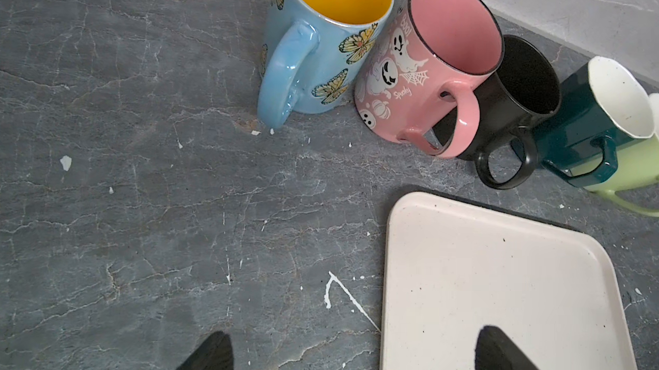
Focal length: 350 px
Would light from a torch held at the green mug at (x=658, y=159) have to travel left or right across the picture to reach the pink mug at (x=434, y=56)?
Left
If the arm picks up objects in order from the left of the image to the right, which does it grab first, the pink mug at (x=434, y=56) or the green mug at (x=658, y=159)?
The pink mug
After a quarter turn clockwise of the image, which of the pink mug at (x=434, y=56) or the green mug at (x=658, y=159) lies closer to the left edge?
The green mug
